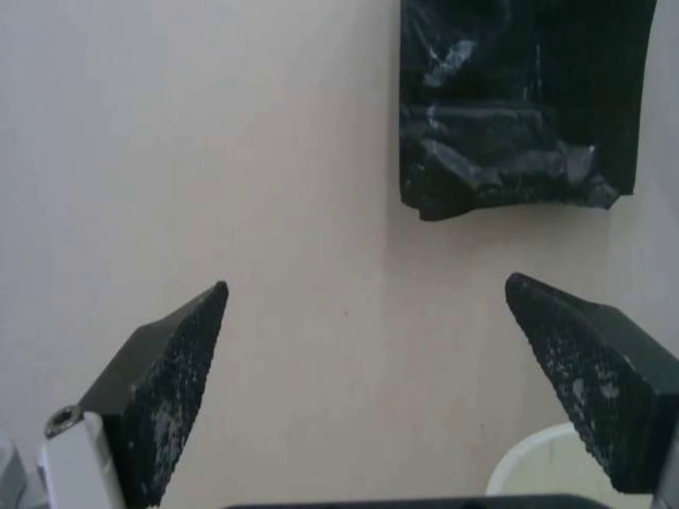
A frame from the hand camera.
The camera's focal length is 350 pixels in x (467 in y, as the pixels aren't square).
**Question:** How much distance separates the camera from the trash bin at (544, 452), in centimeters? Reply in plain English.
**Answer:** The z-distance from the camera to the trash bin at (544, 452) is 32.4 centimeters.

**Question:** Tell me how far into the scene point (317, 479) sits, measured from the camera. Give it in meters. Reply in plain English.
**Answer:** The z-distance from the camera to point (317, 479) is 0.548 meters.

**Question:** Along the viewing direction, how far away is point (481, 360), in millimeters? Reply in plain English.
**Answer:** The range from the camera to point (481, 360) is 504 millimeters.

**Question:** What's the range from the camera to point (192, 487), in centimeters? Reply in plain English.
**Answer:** The range from the camera to point (192, 487) is 55.6 centimeters.

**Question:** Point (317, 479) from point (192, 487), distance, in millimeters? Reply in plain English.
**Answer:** From point (317, 479) to point (192, 487) it is 206 millimeters.

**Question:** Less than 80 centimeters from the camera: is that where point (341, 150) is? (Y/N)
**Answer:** Y

